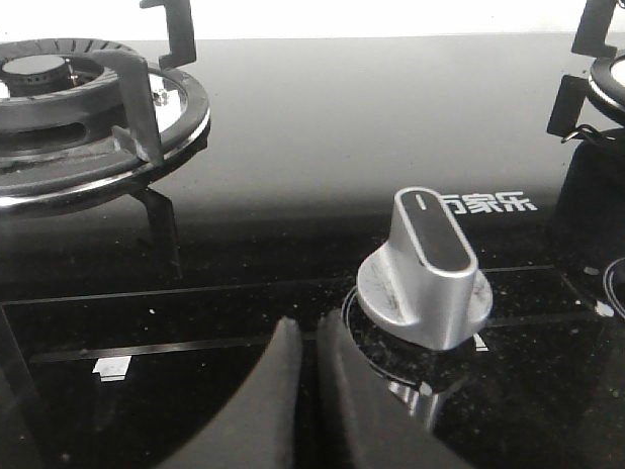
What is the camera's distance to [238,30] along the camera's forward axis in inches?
21.87

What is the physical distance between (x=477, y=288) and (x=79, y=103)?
21.7 centimetres

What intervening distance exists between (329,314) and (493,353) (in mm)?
56

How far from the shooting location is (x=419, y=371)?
160 millimetres

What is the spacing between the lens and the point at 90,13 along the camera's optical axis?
52.1 cm

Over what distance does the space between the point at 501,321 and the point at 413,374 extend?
0.043 m

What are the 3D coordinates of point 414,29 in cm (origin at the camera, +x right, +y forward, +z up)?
(12.0, 58.1, 24.1)

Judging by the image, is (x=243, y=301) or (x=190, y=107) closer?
(x=243, y=301)

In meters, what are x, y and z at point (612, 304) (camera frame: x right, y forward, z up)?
(0.111, 0.189, -0.026)

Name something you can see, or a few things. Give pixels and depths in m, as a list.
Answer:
- silver control knob (426, 270): 0.141 m

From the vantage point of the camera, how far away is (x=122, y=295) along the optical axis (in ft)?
0.623

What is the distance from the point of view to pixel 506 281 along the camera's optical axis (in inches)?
7.83

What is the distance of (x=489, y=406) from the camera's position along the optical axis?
0.496ft

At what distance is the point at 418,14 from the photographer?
57.3cm

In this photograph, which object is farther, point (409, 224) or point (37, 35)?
point (37, 35)

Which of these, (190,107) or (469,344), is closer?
(469,344)

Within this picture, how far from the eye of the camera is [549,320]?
181mm

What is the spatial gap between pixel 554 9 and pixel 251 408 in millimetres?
651
